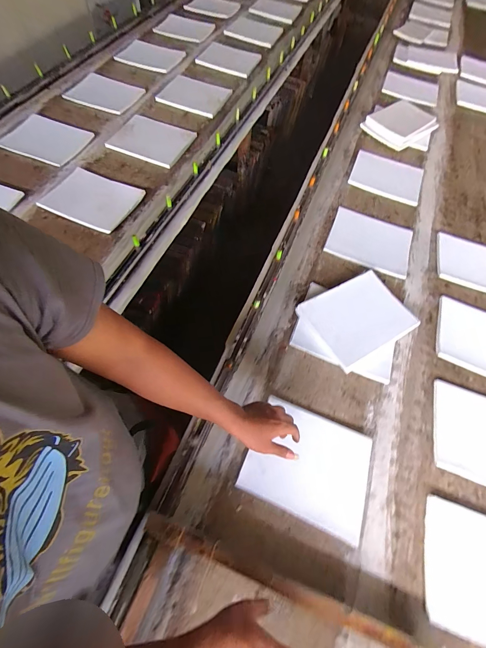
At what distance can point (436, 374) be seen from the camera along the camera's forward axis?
77.0 cm

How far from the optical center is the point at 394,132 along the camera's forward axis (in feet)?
3.812

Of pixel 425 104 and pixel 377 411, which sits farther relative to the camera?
pixel 425 104

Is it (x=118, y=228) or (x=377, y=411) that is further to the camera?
(x=118, y=228)

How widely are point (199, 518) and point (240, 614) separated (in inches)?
6.82

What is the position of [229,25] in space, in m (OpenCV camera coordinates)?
(-0.068, -1.530, 1.477)

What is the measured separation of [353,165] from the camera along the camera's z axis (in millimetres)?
1123

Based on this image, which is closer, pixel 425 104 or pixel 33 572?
pixel 33 572

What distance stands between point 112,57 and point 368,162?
3.805 ft

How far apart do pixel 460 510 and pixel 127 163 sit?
4.425 ft

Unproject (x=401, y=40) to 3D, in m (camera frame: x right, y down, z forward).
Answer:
(0.828, -1.478, 1.498)

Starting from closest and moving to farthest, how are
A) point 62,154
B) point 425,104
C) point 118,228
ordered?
point 118,228 → point 62,154 → point 425,104

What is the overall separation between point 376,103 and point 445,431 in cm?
140.6

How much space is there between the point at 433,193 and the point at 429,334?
0.618m

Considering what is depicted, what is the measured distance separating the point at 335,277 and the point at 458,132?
100.2 centimetres

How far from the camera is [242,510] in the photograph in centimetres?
59.6

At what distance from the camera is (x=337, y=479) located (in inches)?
24.21

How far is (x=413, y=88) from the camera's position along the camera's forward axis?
1328mm

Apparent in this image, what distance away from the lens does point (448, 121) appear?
1255mm

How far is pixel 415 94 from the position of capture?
1300 mm

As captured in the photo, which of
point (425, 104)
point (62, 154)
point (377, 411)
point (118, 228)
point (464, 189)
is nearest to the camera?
point (377, 411)

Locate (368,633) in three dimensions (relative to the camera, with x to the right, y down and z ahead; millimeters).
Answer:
(212, 523, 487)

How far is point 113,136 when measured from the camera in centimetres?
101.0
